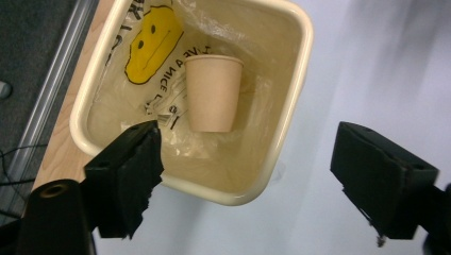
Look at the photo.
The true length of the tan paper cup, not its pixel size, is 8 cm.
The span of the tan paper cup from edge to edge is 6 cm.
The vector from the tan paper cup located at (x=213, y=92) to the bin located at (x=277, y=132) has a length of 11 cm.
The distance from the camera to the tan paper cup is 25 cm.
